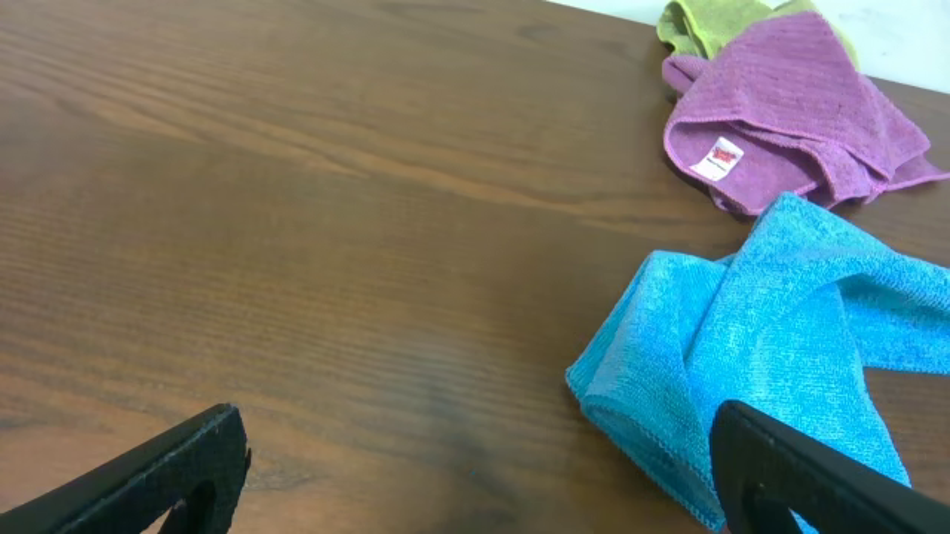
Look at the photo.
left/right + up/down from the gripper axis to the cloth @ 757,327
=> Right by 12.9 centimetres / down by 4.4 centimetres.
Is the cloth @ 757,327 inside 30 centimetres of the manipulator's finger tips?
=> Yes.
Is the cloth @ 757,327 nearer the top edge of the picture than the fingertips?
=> Yes.
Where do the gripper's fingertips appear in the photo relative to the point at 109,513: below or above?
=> Above.
